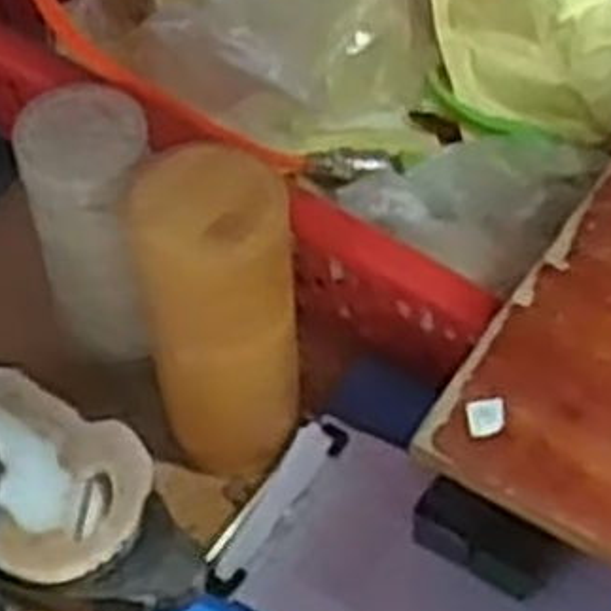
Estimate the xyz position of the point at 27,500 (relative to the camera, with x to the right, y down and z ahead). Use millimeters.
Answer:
(-147, 103, 802)

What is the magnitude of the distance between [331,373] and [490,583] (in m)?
0.168

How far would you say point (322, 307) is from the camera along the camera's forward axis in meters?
0.882

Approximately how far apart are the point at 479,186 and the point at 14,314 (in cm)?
29.6

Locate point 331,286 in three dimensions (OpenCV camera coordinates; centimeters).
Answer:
(1.5, -1.1, 87.1)

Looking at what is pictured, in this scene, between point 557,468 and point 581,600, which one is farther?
point 581,600

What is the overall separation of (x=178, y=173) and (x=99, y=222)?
6.0 cm

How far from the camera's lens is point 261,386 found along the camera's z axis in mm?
808

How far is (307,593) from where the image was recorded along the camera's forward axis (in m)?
0.814

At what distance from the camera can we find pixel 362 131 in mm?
922

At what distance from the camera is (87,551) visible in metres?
0.784

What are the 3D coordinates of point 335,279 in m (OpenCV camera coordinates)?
(0.017, -0.015, 0.863)

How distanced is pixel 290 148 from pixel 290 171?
1.5cm

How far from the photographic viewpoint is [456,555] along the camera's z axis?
80.7 cm

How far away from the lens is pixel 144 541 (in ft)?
2.625

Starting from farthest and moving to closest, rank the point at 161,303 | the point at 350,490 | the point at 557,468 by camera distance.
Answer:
the point at 350,490, the point at 161,303, the point at 557,468

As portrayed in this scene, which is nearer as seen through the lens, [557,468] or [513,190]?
[557,468]

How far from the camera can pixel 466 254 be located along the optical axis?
856 millimetres

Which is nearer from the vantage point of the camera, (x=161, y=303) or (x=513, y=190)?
(x=161, y=303)

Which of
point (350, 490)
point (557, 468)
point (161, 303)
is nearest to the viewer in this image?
point (557, 468)

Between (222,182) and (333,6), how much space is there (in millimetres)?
239

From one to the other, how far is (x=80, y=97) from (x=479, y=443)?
282 millimetres

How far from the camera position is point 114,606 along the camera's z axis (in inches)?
31.40
